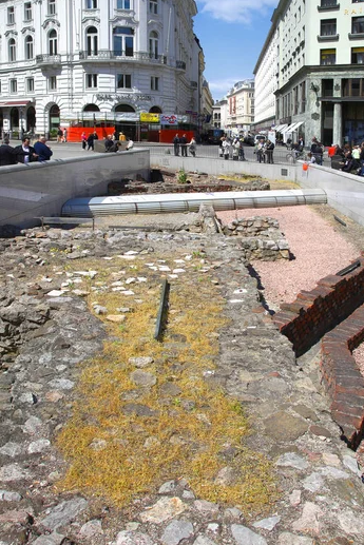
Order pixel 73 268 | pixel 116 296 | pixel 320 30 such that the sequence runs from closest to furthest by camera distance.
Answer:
pixel 116 296
pixel 73 268
pixel 320 30

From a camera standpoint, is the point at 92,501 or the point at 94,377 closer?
the point at 92,501

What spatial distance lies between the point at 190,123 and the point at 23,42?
18.3m

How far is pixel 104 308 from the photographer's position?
6975 mm

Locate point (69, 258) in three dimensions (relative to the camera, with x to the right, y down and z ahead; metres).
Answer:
(-1.97, -0.24, 10.03)

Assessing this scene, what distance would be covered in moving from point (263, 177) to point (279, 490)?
86.8 ft

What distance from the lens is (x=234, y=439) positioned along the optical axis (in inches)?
163

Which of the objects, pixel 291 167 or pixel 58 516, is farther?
pixel 291 167

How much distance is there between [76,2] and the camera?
52877 millimetres

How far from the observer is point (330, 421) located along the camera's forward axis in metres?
4.40

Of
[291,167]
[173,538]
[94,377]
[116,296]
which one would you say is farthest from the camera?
[291,167]

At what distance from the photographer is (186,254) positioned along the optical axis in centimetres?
1030

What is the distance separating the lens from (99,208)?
1819 cm

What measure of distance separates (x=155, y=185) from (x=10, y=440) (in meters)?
20.6

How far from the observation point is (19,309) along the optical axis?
263 inches

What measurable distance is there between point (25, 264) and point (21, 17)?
5522cm

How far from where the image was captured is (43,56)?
54136 millimetres

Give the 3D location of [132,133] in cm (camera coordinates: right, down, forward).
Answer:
(-442, -1242, 5145)

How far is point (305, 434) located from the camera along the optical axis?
4.16m

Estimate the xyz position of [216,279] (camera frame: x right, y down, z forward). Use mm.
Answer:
(524, 112, 8585)

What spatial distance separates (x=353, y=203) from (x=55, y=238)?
34.7 ft

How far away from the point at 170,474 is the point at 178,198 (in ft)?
55.1
